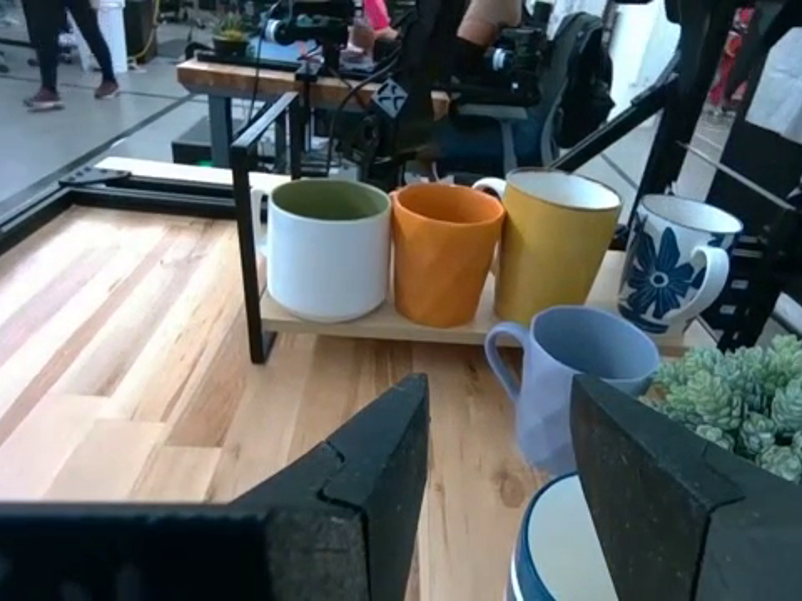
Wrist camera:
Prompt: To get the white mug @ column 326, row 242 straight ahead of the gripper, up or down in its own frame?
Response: down

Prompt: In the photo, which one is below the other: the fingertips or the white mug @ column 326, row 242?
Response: the fingertips

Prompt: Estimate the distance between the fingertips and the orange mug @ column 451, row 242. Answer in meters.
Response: 0.300 m

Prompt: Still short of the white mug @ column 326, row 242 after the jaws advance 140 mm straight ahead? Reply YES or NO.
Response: YES

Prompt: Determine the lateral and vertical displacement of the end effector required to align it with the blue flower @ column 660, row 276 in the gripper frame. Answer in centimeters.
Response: 16.1 cm right / 7.8 cm down

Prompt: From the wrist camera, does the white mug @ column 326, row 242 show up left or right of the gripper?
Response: left

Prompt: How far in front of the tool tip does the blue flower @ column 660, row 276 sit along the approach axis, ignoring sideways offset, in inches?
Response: 13.5 in

